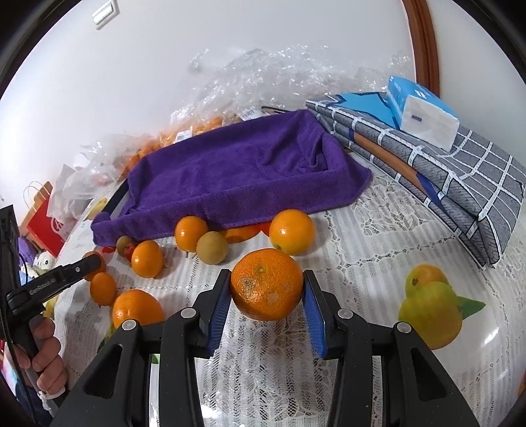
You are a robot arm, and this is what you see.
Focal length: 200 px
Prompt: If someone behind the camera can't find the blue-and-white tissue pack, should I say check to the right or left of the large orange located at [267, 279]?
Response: right

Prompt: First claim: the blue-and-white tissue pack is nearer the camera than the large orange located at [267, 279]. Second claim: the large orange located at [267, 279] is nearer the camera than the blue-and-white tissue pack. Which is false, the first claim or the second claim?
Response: the first claim

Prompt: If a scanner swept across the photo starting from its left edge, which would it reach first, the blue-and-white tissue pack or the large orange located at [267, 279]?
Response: the large orange

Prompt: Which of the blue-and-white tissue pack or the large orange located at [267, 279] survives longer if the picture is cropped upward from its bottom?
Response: the blue-and-white tissue pack

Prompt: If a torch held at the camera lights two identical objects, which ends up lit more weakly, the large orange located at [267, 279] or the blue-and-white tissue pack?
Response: the blue-and-white tissue pack

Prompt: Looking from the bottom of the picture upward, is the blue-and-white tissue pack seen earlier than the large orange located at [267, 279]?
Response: no

